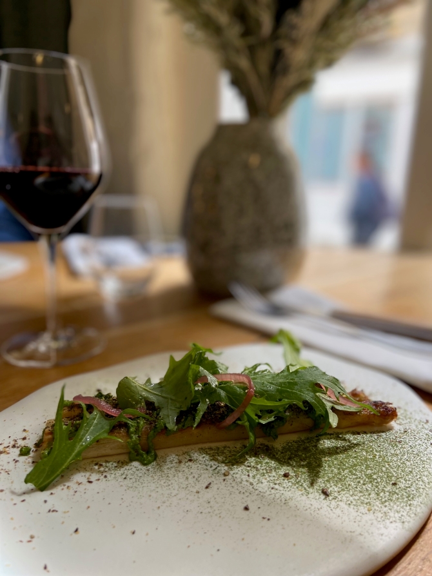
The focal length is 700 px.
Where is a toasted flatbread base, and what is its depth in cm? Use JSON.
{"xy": [222, 434], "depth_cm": 36.3}
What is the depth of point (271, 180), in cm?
60.6
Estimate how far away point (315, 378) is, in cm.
36.8
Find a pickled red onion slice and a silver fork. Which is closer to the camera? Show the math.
Pickled red onion slice: pixel (101, 405), depth: about 35.7 cm
Silver fork: pixel (258, 300), depth: about 58.5 cm
Compare the depths: 35.7 < 58.5
Closer to the camera: pickled red onion slice
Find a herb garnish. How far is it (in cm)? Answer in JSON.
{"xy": [195, 403], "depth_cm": 36.3}
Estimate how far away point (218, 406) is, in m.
0.367
